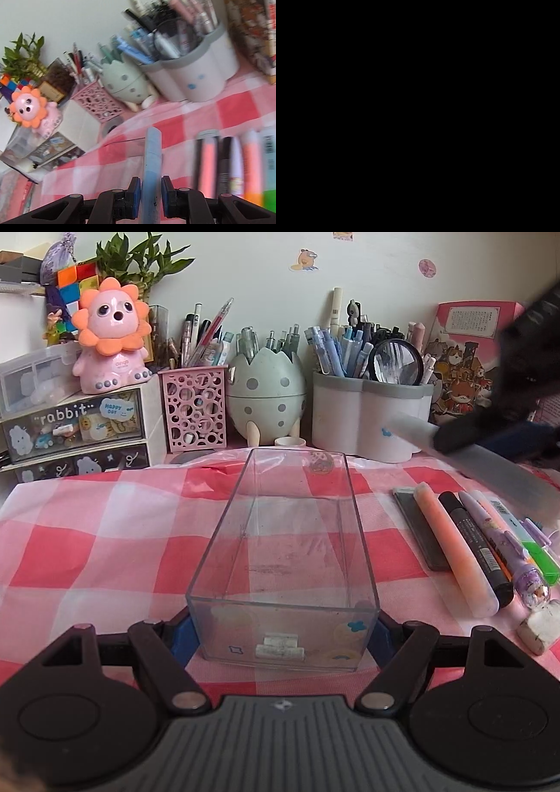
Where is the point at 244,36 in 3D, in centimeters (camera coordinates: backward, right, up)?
(-26.2, 16.6, 12.8)

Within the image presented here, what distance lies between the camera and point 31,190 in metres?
0.593

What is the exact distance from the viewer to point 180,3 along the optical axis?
0.204 m

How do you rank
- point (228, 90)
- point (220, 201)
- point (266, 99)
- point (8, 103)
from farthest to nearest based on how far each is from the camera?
1. point (8, 103)
2. point (228, 90)
3. point (266, 99)
4. point (220, 201)

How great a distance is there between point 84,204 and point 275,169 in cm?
17.2

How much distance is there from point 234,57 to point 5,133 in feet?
1.488

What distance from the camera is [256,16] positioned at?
0.194 metres

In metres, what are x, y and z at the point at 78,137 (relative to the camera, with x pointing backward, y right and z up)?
(-0.356, -0.115, -0.046)

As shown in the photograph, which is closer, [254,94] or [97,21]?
[254,94]

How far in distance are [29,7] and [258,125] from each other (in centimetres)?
44.0

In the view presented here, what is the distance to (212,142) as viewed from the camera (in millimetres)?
215

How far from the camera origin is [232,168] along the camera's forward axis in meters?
0.173

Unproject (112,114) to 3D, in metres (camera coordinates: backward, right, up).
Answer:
(-0.414, -0.053, -0.004)

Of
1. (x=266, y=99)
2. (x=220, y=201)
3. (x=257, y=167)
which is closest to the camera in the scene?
(x=220, y=201)

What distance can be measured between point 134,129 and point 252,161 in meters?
0.204

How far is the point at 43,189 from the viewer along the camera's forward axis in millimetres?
357

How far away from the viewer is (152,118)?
321mm

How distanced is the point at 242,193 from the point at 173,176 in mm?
98

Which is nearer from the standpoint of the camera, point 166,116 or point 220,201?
point 220,201

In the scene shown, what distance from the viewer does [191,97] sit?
0.942 feet

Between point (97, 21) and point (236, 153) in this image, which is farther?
point (97, 21)

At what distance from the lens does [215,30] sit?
23.3 cm

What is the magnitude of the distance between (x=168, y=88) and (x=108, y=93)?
0.424ft
